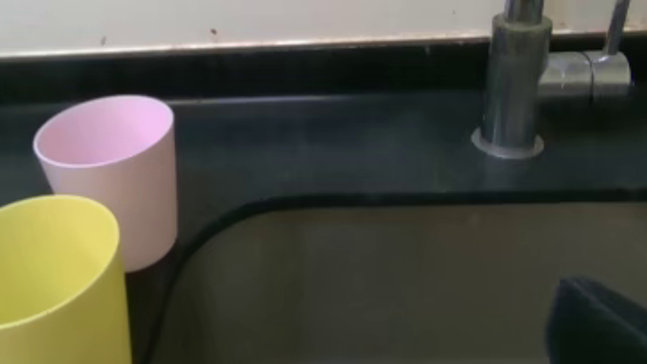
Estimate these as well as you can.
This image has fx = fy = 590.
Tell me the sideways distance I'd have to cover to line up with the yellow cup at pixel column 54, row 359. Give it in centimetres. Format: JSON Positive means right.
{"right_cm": -8}

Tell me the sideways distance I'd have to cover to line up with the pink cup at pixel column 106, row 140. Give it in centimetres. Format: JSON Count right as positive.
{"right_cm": -10}

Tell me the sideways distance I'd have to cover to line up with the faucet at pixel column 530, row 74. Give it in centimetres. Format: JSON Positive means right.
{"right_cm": 16}

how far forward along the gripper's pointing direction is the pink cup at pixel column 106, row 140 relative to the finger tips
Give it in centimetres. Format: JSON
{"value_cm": 21}

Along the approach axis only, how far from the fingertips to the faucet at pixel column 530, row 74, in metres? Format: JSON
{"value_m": 0.26}

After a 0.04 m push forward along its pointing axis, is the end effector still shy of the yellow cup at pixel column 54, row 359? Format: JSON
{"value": true}

